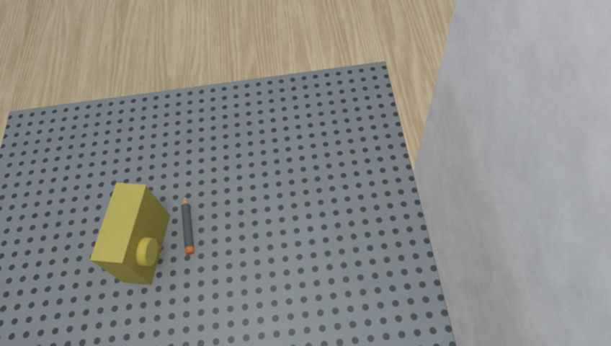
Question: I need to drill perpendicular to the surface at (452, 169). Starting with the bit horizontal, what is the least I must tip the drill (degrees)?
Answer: 0 deg

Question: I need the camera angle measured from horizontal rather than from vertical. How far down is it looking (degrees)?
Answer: 61 deg

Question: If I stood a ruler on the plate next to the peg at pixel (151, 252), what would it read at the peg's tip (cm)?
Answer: 1.2 cm

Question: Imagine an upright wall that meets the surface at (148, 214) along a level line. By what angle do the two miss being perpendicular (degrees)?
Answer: 90 deg

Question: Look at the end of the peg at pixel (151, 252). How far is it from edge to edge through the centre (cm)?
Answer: 3.8 cm

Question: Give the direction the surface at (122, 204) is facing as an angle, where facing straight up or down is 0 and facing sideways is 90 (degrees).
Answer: 0 deg

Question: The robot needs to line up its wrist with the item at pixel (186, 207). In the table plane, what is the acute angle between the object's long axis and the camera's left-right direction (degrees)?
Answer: 78 deg

